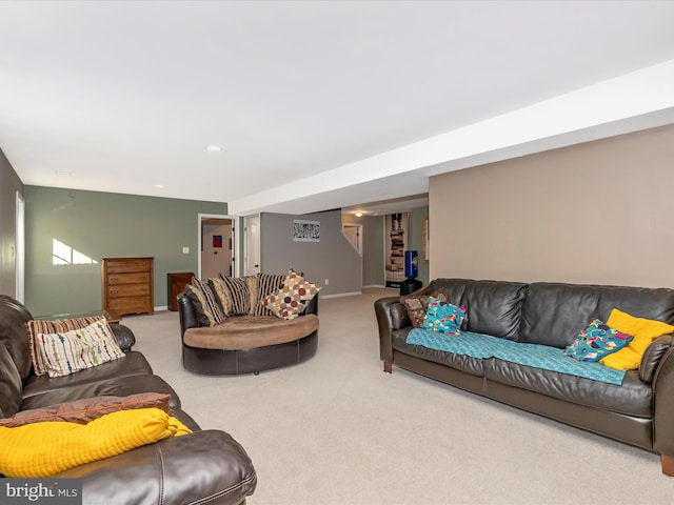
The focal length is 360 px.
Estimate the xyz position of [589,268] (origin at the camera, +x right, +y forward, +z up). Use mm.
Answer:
(2276, 3229, -147)

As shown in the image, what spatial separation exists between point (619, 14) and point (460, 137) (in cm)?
161

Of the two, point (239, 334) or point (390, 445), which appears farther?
point (239, 334)

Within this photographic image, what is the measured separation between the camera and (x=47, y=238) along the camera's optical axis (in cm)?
616

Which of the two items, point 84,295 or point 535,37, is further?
point 84,295

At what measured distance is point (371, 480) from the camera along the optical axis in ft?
6.19

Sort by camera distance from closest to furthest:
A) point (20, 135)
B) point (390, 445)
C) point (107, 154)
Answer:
point (390, 445), point (20, 135), point (107, 154)

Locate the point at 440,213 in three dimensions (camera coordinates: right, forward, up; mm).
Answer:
(1309, 4516, 498)

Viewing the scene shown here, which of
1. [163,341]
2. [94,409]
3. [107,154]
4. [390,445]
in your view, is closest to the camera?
[94,409]

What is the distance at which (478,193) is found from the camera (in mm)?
4133

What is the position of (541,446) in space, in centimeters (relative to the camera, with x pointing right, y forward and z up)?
(125, 219, -119)

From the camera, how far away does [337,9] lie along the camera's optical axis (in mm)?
1675

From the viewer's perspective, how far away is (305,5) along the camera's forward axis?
1644 millimetres

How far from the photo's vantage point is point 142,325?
5824mm

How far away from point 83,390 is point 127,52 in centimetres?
189

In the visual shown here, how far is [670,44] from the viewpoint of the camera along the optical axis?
2012 millimetres

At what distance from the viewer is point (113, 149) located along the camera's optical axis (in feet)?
12.9

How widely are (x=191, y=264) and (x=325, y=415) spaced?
19.4 ft

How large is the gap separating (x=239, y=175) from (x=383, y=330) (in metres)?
3.18

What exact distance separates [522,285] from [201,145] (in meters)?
3.49

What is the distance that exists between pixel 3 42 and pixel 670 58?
3.80 m

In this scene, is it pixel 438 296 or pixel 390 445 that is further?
pixel 438 296

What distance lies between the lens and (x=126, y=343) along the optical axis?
275 centimetres
